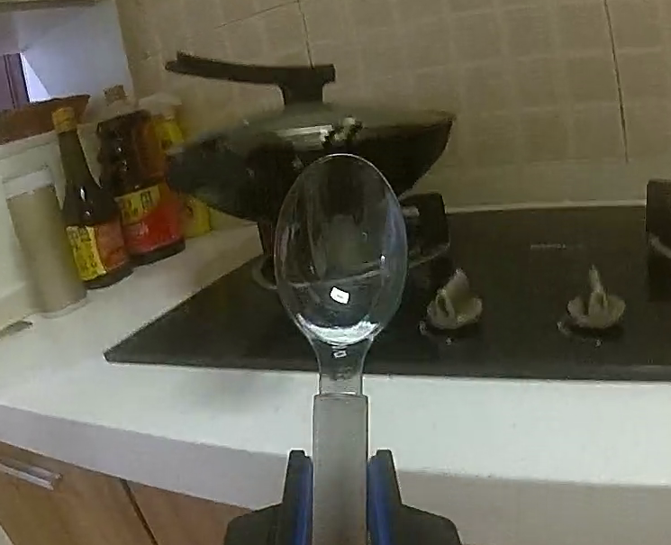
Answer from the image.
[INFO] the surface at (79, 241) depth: 29 inches
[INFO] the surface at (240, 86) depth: 35 inches
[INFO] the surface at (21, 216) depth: 25 inches
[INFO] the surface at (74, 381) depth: 18 inches
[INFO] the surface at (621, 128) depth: 26 inches
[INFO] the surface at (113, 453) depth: 14 inches
